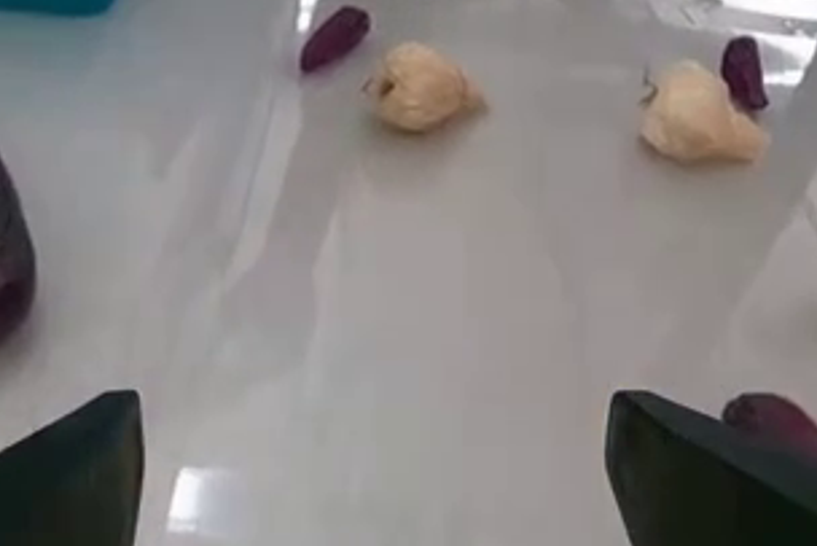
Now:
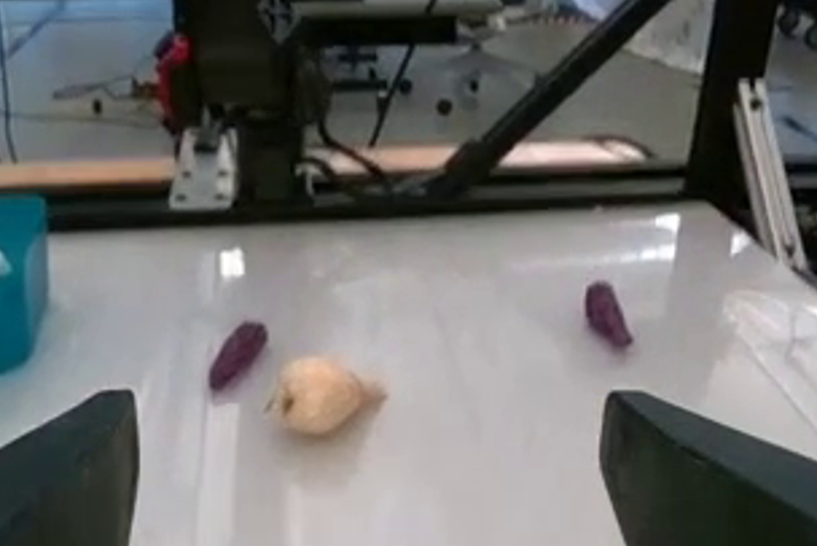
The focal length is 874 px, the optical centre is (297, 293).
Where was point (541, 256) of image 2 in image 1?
[679, 6]
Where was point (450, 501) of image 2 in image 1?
[540, 217]
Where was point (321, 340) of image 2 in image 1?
[426, 39]
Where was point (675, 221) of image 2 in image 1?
out of view
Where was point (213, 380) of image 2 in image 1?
[304, 62]
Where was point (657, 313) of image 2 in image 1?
[798, 83]
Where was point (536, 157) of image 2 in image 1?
out of view
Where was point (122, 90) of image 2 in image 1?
out of view
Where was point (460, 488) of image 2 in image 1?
[554, 207]
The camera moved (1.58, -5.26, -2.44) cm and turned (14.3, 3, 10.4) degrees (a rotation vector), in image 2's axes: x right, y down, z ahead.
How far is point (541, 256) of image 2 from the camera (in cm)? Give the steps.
In image 1: (679, 6)
Lens distortion: small
Without the rotation = (679, 6) rotated by (-14.3, -3, -10.4) degrees = (572, 181)
Disparity in y = 181 - 256 = -75 px
Pixels from centre = 181 - 293 = -112 px
Depth = (focal length · move down - pixels from centre · move ahead) / disparity = (874 · (-5.26) - (-112) · (-2.44)) / (-75) = (-4597.24 - 273.28) / (-75) = -4870.52 / (-75) = 64.9 cm
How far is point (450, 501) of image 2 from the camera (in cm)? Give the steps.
In image 1: (540, 217)
Lens distortion: small
Without the rotation = (540, 217) rotated by (-14.3, -3, -10.4) degrees = (494, 397)
Disparity in y = 397 - 501 = -104 px
Pixels from centre = 397 - 293 = 104 px
Depth = (focal length · move down - pixels from centre · move ahead) / disparity = (874 · (-5.26) - 104 · (-2.44)) / (-104) = (-4597.24 - (-253.76)) / (-104) = -4343.48 / (-104) = 41.8 cm
